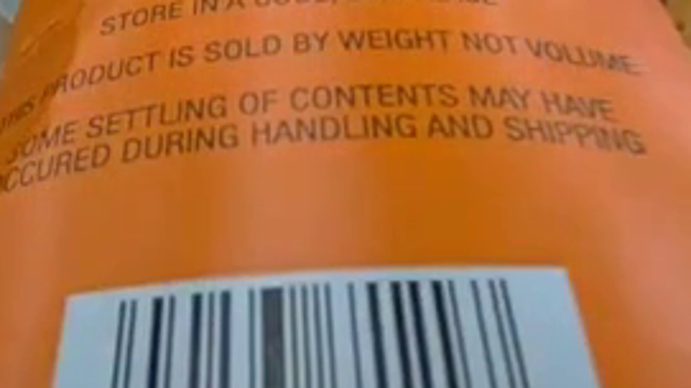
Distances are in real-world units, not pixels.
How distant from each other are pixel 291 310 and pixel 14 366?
0.067ft

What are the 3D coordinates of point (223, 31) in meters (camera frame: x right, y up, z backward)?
(-0.011, 0.015, -0.074)

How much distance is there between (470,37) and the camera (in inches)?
2.92

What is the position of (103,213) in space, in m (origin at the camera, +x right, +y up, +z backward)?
(-0.019, -0.002, -0.064)

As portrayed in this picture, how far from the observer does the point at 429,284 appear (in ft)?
0.196

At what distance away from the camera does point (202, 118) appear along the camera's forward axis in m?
0.068

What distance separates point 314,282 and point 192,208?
0.038 feet

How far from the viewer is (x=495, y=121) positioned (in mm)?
69

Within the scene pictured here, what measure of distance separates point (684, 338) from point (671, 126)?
0.022 metres

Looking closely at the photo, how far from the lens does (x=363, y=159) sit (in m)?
0.065

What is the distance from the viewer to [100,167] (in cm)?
6.7

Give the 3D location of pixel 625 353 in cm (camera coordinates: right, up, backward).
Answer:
(1.8, -1.1, -5.9)

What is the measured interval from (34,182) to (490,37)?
0.042 meters

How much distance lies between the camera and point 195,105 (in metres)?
0.069

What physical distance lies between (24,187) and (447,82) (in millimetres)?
37

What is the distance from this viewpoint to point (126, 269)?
6.1cm

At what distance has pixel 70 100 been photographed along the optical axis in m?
0.073
